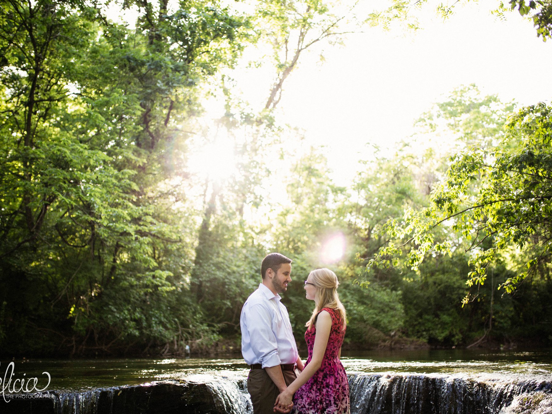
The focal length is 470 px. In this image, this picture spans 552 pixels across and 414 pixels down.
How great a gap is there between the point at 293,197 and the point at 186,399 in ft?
70.2

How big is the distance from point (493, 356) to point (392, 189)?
11.9 metres

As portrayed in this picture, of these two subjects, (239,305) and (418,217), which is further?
(239,305)

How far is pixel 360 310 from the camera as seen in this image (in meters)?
20.8

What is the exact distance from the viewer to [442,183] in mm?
8711

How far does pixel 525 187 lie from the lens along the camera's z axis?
7.95 meters

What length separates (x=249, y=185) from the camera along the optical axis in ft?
64.6

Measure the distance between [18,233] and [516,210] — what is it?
13.6 m

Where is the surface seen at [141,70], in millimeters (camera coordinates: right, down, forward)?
(-4239, -4282, 14831)

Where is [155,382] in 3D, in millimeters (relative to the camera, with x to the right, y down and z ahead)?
(-1810, 2634, 7063)

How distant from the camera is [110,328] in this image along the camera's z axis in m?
15.1

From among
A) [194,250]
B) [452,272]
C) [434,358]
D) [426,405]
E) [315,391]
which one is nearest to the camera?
[315,391]

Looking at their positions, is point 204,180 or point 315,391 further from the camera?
point 204,180

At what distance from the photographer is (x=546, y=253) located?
13.8m

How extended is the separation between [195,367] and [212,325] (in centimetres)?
823

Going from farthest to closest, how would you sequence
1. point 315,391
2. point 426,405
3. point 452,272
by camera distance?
point 452,272, point 426,405, point 315,391

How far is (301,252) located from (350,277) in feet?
8.70

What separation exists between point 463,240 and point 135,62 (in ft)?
51.4

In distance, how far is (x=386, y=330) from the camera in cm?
2121

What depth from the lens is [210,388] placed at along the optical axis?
7264 millimetres

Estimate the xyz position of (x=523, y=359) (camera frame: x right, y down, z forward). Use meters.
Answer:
(6.42, 3.95, 12.19)

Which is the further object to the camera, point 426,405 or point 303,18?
point 303,18

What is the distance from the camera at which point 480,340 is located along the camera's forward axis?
21.8 m
